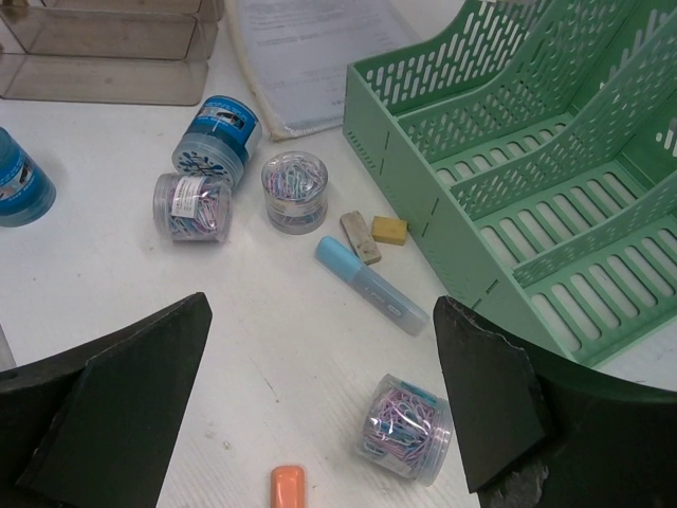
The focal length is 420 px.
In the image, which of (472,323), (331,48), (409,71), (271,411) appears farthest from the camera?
(331,48)

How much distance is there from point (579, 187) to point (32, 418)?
0.491 m

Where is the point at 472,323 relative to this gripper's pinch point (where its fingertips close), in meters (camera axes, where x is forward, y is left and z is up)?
(-0.034, -0.044, -0.001)

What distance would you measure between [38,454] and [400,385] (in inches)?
9.90

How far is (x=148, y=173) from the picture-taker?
0.426 metres

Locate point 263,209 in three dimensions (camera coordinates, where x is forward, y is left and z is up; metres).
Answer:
(0.410, 0.074, 0.051)

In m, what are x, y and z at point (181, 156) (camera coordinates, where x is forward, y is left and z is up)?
(0.377, 0.144, 0.095)

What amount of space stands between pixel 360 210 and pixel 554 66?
0.248 meters

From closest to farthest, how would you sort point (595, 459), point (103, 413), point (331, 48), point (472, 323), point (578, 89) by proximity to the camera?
point (595, 459) → point (103, 413) → point (472, 323) → point (578, 89) → point (331, 48)

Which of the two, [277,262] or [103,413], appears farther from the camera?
[277,262]

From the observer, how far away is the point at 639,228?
1.322 ft

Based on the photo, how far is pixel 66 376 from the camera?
0.076 metres

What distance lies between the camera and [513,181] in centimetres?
37.6

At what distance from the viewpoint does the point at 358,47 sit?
53.6cm

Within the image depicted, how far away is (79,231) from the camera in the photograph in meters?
0.390

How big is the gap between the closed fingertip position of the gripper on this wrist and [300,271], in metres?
0.232

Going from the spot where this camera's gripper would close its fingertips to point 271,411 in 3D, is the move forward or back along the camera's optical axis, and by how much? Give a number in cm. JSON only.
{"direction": "forward", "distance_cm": 17.2}

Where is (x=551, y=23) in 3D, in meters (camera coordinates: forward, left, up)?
(0.375, -0.195, 0.216)

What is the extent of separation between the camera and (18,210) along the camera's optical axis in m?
0.374

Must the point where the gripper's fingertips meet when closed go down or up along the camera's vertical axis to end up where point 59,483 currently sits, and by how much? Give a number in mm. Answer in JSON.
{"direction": "down", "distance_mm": 23}

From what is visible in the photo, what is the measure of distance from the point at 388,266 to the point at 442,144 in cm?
14.1

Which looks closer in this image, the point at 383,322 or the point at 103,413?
the point at 103,413

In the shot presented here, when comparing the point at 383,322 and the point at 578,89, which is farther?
the point at 578,89

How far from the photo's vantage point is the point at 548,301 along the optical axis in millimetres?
373

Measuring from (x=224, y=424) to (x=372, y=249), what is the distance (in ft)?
0.628

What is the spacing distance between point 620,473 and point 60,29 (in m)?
0.626

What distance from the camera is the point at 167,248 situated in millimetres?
385
